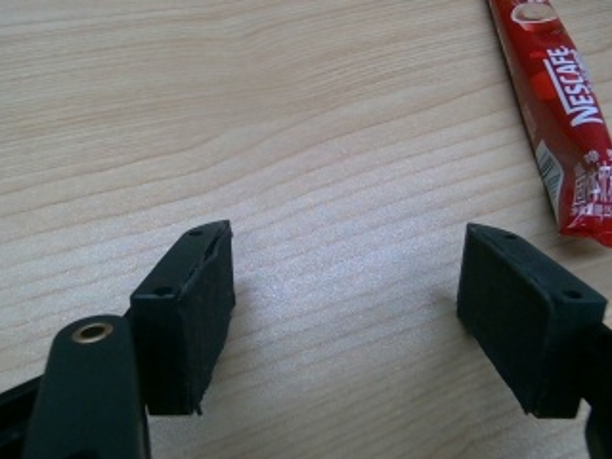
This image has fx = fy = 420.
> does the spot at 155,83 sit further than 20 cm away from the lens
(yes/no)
No
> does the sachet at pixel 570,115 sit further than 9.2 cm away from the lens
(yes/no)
Yes
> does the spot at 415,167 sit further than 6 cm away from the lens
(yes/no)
Yes
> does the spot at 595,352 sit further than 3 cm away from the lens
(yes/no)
Yes
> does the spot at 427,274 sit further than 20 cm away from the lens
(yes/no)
No
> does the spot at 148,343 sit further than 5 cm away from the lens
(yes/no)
Yes
